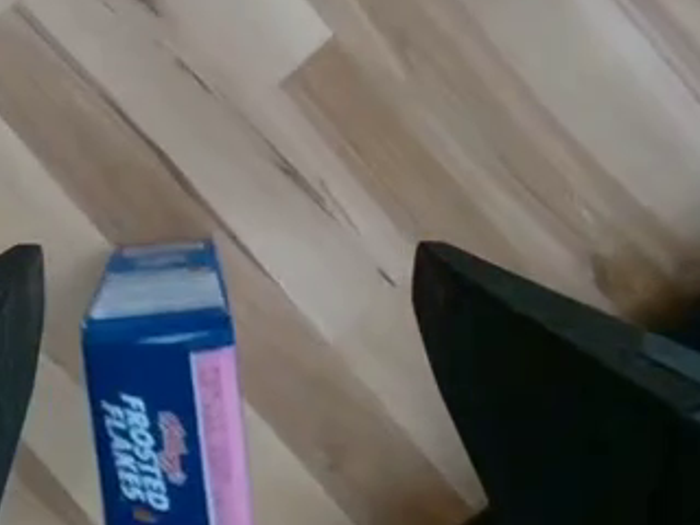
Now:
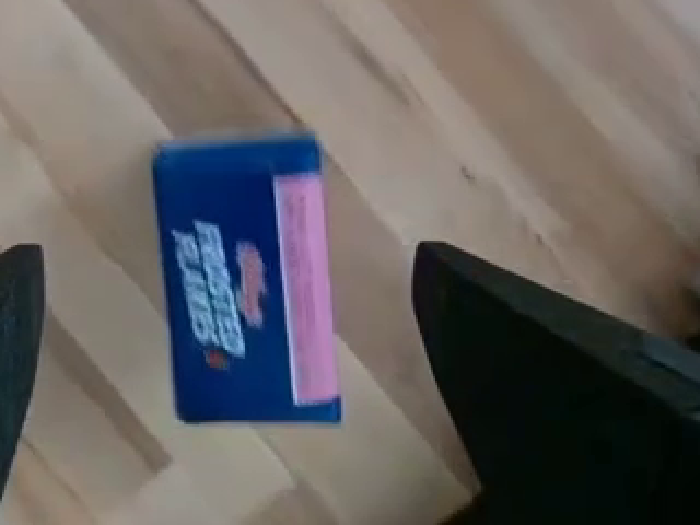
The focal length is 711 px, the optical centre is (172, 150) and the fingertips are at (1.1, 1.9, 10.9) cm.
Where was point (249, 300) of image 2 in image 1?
[171, 462]
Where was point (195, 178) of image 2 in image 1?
[120, 353]
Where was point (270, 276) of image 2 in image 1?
[189, 441]
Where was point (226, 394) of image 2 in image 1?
out of view
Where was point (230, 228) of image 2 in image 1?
[153, 400]
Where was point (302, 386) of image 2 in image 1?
out of view
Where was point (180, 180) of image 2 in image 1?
[106, 353]
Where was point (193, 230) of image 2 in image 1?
[119, 402]
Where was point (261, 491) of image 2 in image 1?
out of view
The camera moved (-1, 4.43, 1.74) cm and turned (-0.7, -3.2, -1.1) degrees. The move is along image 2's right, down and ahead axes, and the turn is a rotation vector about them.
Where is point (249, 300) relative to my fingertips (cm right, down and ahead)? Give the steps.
Same point in image 1: (171, 462)
Lens distortion: small
With the camera's turn undone = (171, 462) rotated by (0.7, 3.2, 1.1) degrees = (205, 452)
Shift in y = 452 − 300 = 152 px
Pixels from centre = 452 − 150 = 302 px
Depth = (focal length × move down − pixels from centre × move ahead) ÷ shift = (711 × 4.43 − 302 × 1.74) ÷ 152 = (3149.73 − 525.48) ÷ 152 = 2624.25 ÷ 152 = 17.3 cm
Right of the camera = (x − centre x) × depth ÷ focal length = (249 − 172) × 17.3 ÷ 711 = 1.9 cm
Down from the camera = (y − centre y) × depth ÷ focal length = (300 − 150) × 17.3 ÷ 711 = 3.6 cm
Offset = (right, down, depth) − fingertips = (1.9, 3.6, 17.3) − (1.1, 1.9, 10.9) = (0.8, 1.7, 6.4) cm
Between the fingers? no
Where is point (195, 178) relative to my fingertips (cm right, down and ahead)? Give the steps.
Same point in image 1: (120, 353)
Lens distortion: small
With the camera's turn undone = (120, 353) rotated by (0.7, 3.2, 1.1) degrees = (156, 342)
Shift in y = 342 − 178 = 164 px
Pixels from centre = 342 − 150 = 192 px
Depth = (focal length × move down − pixels from centre × move ahead) ÷ shift = (711 × 4.43 − 192 × 1.74) ÷ 164 = (3149.73 − 334.08) ÷ 164 = 2815.65 ÷ 164 = 17.2 cm
Right of the camera = (x − centre x) × depth ÷ focal length = (195 − 172) × 17.2 ÷ 711 = 0.6 cm
Down from the camera = (y − centre y) × depth ÷ focal length = (178 − 150) × 17.2 ÷ 711 = 0.7 cm
Offset = (right, down, depth) − fingertips = (0.6, 0.7, 17.2) − (1.1, 1.9, 10.9) = (-0.5, -1.2, 6.3) cm
Between the fingers? no
